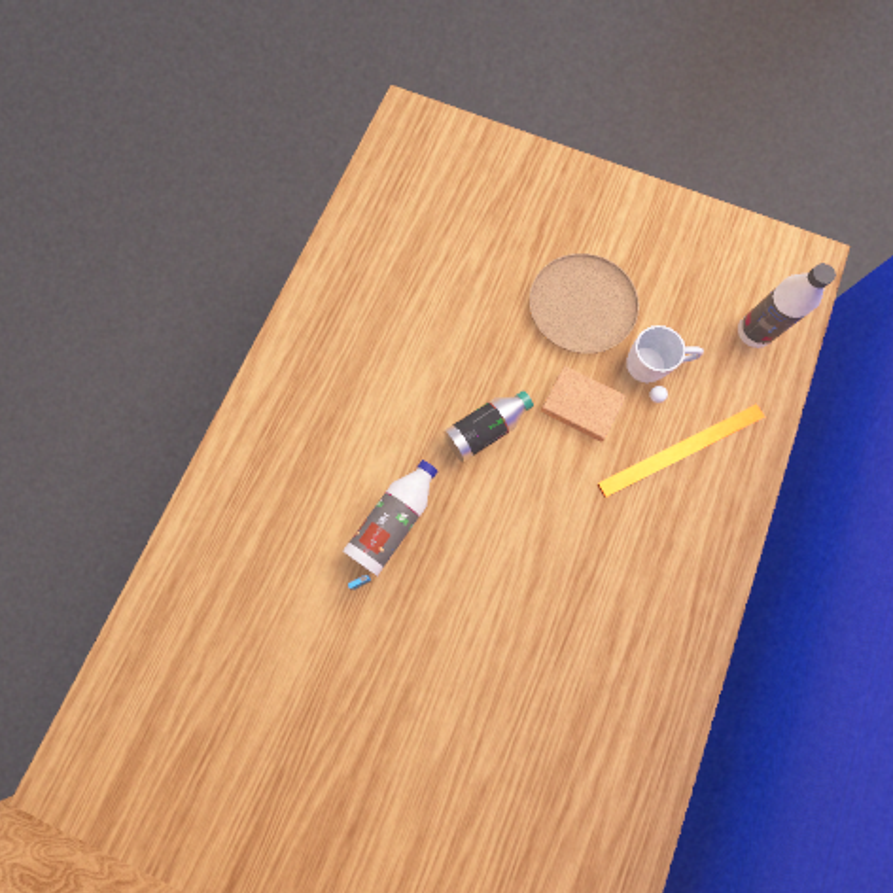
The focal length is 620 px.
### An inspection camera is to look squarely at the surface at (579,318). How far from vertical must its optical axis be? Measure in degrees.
0 degrees.

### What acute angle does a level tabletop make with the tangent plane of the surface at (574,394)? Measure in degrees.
0 degrees.

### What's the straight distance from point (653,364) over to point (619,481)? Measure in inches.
8.0 inches.

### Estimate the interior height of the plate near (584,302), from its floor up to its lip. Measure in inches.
0.5 inches.

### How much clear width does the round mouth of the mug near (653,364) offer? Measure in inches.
2.7 inches.

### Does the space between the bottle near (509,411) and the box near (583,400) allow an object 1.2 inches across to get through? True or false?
False.

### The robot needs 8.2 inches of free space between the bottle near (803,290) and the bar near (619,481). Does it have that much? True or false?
False.

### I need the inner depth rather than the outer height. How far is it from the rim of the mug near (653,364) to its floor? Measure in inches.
2.4 inches.

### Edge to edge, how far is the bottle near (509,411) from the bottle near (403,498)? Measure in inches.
1.6 inches.

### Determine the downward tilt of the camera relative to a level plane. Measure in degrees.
75 degrees.

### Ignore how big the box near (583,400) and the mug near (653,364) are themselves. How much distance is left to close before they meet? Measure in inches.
1.5 inches.

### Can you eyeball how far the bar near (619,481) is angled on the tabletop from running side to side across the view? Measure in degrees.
27 degrees.

